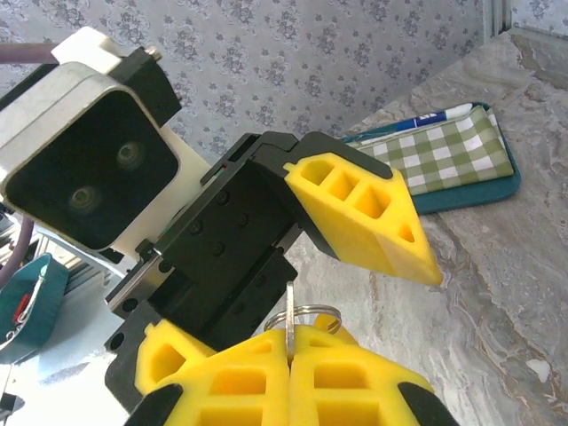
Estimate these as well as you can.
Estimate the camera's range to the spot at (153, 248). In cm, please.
14.7 centimetres.

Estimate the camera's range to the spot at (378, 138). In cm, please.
65.8 centimetres.

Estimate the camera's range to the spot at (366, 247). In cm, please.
12.8 centimetres.

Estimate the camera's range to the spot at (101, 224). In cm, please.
11.4 centimetres.

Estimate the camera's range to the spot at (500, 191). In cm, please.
47.9 centimetres.

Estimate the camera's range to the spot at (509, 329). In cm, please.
38.3 centimetres.

